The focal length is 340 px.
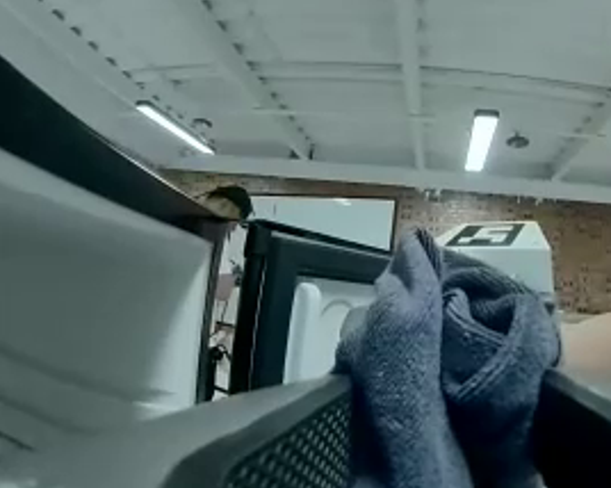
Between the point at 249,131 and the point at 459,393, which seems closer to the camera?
the point at 459,393

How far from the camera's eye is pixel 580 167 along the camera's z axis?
2.865 metres

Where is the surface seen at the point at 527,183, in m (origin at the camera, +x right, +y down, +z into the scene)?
(2.436, -0.654, 3.240)

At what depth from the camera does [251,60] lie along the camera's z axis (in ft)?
9.423

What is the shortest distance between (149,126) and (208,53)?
1.822 m

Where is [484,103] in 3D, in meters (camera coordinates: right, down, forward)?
(1.480, -1.222, 2.520)

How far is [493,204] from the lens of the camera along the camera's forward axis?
341.0cm

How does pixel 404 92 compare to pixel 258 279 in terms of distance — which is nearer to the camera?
pixel 258 279

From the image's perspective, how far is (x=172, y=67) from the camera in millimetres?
3116

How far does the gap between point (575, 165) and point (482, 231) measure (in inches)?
150.78

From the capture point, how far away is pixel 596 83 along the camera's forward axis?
1.765 m

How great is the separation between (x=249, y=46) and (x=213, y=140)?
199.8 cm

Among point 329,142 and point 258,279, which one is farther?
point 329,142

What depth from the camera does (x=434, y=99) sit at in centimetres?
268.2

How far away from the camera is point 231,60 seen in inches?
107.95

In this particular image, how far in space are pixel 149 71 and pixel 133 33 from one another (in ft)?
1.905

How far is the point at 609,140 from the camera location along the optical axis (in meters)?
2.231
